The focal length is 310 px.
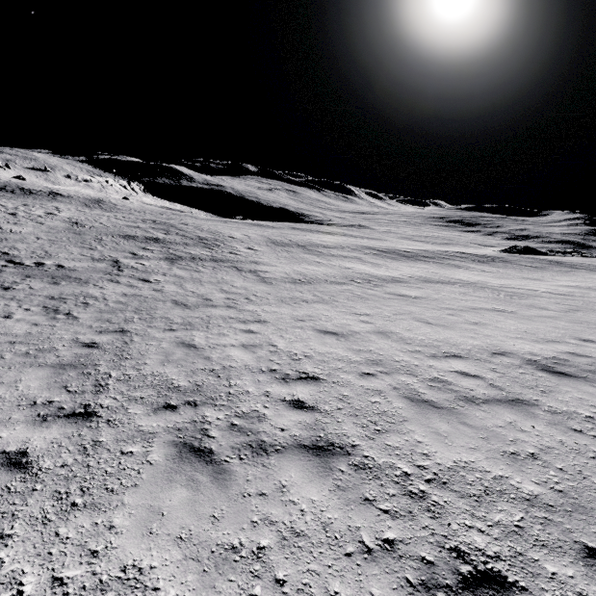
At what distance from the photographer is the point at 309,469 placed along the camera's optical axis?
13.6ft

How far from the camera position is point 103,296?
12.2 meters

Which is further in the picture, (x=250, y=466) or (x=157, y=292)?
(x=157, y=292)

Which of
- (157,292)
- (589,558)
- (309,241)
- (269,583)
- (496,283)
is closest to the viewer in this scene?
(269,583)

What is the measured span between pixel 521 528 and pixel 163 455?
4464 mm

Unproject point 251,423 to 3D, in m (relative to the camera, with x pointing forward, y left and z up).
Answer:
(5.08, 0.76, -2.06)

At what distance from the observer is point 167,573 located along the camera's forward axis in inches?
113

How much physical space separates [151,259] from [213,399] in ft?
53.2

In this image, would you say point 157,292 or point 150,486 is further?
point 157,292

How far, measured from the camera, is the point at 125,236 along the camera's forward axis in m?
25.3

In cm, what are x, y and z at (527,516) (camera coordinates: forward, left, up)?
(356, -265, -252)

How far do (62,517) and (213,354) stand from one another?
437cm

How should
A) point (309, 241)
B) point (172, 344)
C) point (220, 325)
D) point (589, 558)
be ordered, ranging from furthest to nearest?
1. point (309, 241)
2. point (220, 325)
3. point (172, 344)
4. point (589, 558)

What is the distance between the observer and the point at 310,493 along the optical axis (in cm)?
378

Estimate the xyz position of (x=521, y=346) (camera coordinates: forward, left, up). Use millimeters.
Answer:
(9063, -6587, -1417)

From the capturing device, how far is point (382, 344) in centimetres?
878

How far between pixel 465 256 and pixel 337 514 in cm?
4066

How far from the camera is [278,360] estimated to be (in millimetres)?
7463

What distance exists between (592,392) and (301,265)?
18.1 metres

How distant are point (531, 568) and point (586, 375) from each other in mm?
6243

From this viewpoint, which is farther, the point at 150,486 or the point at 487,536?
the point at 150,486

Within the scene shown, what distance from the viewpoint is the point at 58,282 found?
1339cm

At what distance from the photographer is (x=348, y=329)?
990cm
